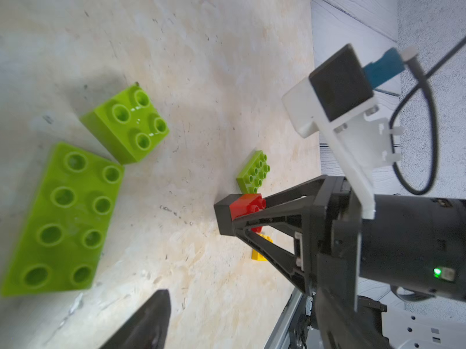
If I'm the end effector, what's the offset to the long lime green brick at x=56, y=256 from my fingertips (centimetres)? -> 8.1 centimetres left, 2.3 centimetres up and 0.2 centimetres forward in the gripper frame.
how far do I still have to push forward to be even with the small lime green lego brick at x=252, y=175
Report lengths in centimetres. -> 15.4 centimetres along the approach axis.
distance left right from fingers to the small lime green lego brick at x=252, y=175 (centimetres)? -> I'd say 1.7 centimetres right.
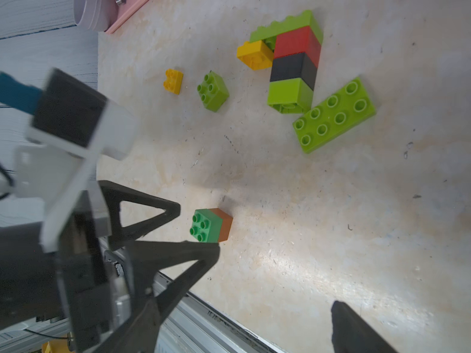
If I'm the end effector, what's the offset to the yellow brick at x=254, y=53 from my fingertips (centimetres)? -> 0.7 centimetres right, 11.3 centimetres up and 17.8 centimetres forward in the gripper frame.
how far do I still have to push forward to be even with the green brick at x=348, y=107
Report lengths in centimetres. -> 11.6 centimetres along the approach axis.
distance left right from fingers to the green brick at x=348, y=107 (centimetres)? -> I'd say 8.4 centimetres right.
